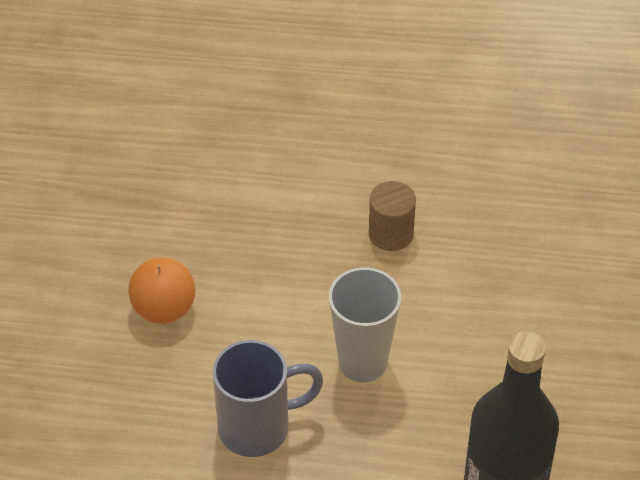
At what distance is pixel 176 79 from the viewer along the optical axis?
6.631 ft

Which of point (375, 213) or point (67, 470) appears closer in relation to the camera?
point (67, 470)

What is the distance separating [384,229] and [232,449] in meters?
0.294

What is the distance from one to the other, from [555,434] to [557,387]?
10.22 inches

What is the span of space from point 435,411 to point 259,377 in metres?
0.179

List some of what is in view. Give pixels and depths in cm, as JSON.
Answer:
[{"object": "cylinder", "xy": [392, 215], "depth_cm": 181.9}, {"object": "cup", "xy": [364, 305], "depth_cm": 174.6}]

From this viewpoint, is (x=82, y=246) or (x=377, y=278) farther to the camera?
(x=82, y=246)

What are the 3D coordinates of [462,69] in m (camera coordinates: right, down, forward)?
(0.165, -0.198, 2.030)

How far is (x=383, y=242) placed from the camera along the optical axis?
1.855 meters

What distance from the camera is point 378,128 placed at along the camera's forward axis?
1974 millimetres

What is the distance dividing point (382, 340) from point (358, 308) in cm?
6.0

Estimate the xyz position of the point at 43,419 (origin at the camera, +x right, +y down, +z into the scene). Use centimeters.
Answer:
(-27.4, 17.8, 173.6)

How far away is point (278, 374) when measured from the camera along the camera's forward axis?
169.1 cm

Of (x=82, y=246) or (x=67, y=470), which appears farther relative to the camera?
(x=82, y=246)

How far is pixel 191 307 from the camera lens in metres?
1.820

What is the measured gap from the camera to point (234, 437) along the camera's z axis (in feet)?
5.537

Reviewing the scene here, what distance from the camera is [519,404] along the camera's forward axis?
146.2 cm

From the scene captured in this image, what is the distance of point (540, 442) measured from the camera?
148.8cm
